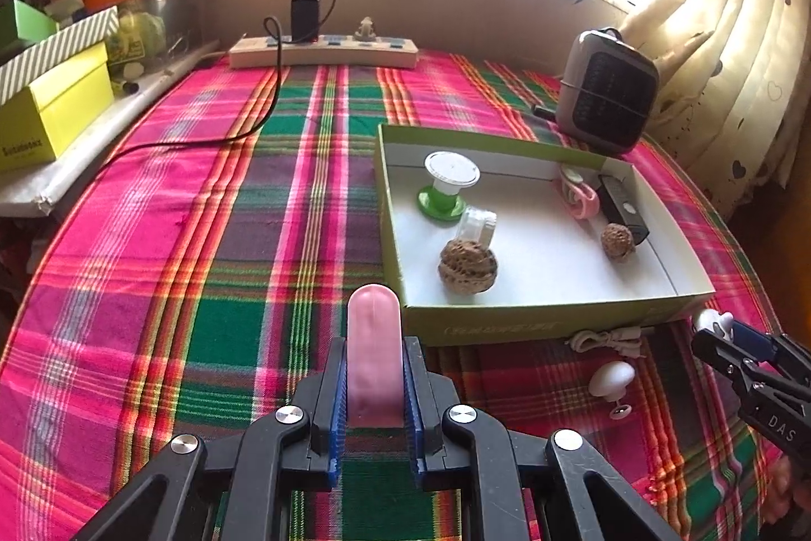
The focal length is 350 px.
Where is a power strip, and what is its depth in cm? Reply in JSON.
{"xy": [333, 49], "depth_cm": 38.4}
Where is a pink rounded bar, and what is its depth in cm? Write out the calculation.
Position in the image: (374, 309)
Endpoints: (373, 284), (375, 427)
Apparent span = √((375 - 373)² + (427 - 284)²) = 143 px
Physical span ≈ 4.7 cm
Depth = focal length · physical span / apparent span = 350 · 4.7 / 143 = 11.5 cm
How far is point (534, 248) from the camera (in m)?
0.207
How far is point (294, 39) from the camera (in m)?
0.385
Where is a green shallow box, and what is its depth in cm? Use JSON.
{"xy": [557, 284], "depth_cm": 19.0}
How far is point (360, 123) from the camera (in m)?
0.289
